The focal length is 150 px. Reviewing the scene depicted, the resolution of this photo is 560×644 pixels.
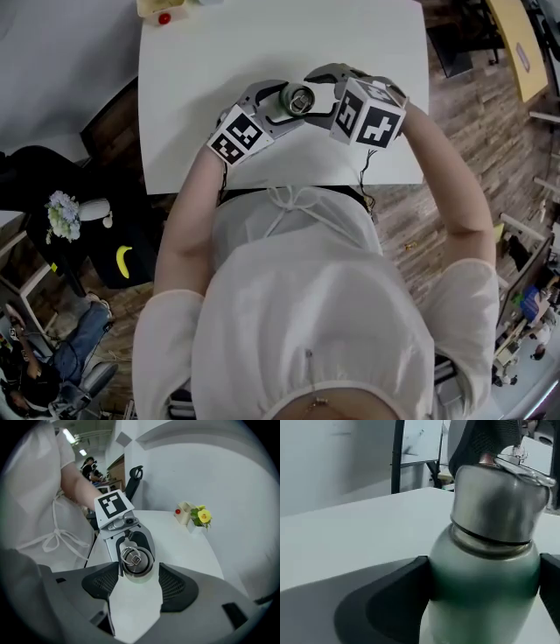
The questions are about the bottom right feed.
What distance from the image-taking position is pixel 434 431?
124.1cm

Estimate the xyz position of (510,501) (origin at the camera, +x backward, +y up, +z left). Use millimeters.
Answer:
(-67, 13, -44)

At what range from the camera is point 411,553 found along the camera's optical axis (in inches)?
10.19

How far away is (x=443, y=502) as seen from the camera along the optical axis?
47.6cm

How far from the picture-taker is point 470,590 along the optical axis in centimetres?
9.1

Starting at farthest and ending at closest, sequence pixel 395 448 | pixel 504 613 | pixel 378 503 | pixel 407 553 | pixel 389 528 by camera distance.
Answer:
pixel 395 448, pixel 378 503, pixel 389 528, pixel 407 553, pixel 504 613

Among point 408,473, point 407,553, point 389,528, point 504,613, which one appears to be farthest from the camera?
point 408,473

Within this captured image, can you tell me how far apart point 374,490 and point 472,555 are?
112.4 centimetres

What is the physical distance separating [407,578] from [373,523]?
0.260 m

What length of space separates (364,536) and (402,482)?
4.898 feet

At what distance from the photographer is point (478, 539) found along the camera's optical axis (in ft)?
0.281

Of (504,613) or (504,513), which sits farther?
(504,613)

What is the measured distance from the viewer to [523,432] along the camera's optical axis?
4.61 inches

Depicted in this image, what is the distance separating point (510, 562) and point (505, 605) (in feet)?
0.099

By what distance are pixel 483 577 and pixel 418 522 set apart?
10.74 inches

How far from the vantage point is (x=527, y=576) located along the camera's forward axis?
0.084m

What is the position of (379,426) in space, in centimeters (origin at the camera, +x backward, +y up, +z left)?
(-92.9, 66.4, 32.4)

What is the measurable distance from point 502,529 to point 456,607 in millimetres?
62

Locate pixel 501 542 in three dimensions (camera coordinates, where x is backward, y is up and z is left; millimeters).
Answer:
(-80, -8, -43)

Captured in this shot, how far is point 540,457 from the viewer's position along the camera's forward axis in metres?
3.198

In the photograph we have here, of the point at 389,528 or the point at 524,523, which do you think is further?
the point at 389,528

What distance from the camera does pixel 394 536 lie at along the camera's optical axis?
0.988 feet

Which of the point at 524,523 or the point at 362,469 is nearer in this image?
the point at 524,523
